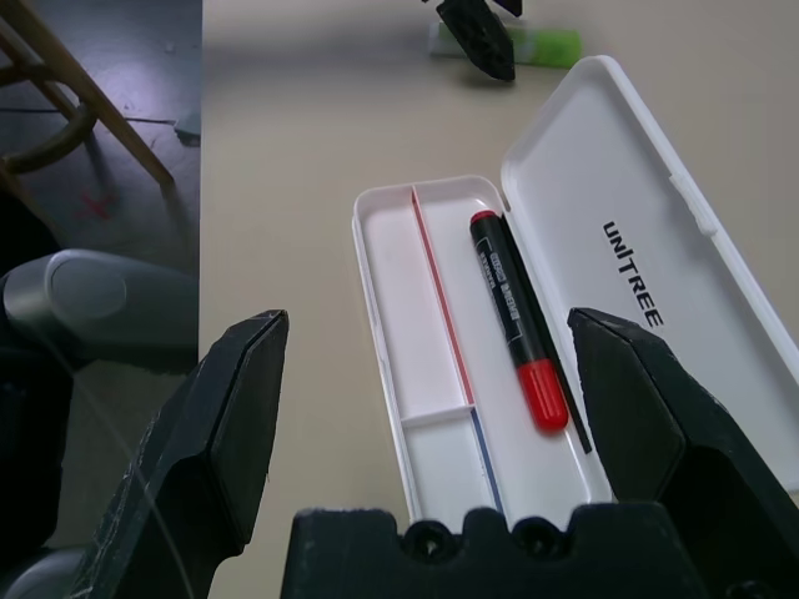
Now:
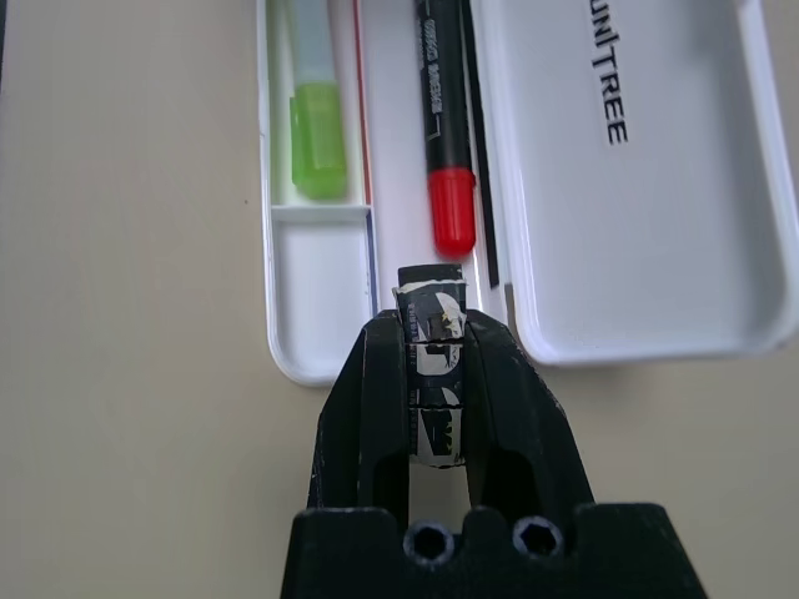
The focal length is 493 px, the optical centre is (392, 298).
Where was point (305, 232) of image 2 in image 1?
[426, 433]
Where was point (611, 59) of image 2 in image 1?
[632, 266]
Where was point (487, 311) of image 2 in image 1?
[587, 473]
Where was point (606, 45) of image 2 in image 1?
[625, 257]
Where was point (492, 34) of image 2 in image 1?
[536, 258]
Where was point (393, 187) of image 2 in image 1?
[488, 386]
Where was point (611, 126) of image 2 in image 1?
[647, 314]
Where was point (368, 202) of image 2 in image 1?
[471, 402]
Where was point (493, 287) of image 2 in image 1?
[588, 453]
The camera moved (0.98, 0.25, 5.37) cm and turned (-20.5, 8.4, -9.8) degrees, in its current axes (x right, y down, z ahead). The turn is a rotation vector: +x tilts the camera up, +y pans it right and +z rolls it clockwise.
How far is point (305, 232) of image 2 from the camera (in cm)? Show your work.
Match in image 1: (426, 433)
Lens distortion: small
Corrected for the turn = (426, 433) rotated by (20.5, -8.4, 9.8) degrees = (345, 251)
Parallax in x = 345 - 305 = 40 px
Pixels from centre = 345 - 392 = -47 px
Depth = (focal length * move right - pixels from centre * move ahead) / parallax = (493 * 0.98 - (-47) * 5.37) / 40 = (483.14 - (-252.39)) / 40 = 735.53 / 40 = 18.4 cm
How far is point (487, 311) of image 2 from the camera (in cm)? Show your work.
Match in image 1: (587, 473)
Lens distortion: small
Corrected for the turn = (587, 473) rotated by (20.5, -8.4, 9.8) degrees = (483, 308)
Parallax in x = 483 - 487 = -4 px, too small to triangulate
Depth ≈ 18.4 cm
